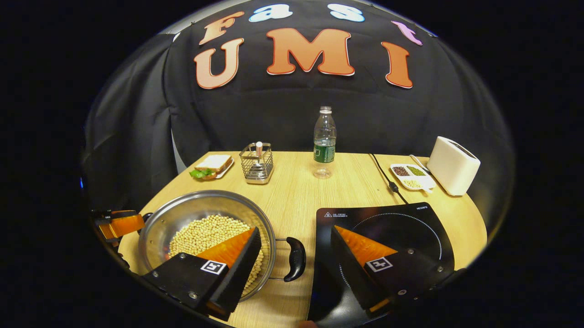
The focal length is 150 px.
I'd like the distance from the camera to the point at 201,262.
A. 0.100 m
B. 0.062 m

B

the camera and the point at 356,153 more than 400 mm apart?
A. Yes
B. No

A

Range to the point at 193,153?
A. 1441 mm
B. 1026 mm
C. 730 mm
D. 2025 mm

C

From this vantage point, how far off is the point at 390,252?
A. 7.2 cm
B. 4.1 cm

A

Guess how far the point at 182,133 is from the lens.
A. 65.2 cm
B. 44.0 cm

A

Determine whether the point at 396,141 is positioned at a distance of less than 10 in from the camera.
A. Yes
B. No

B

